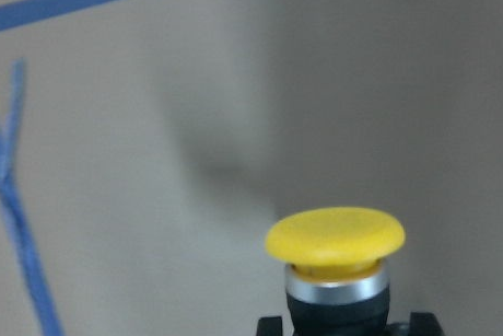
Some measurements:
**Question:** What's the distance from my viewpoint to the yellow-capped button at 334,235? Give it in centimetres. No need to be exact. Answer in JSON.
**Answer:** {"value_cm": 14}

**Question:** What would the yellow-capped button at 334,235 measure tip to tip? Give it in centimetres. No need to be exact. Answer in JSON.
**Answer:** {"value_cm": 4}

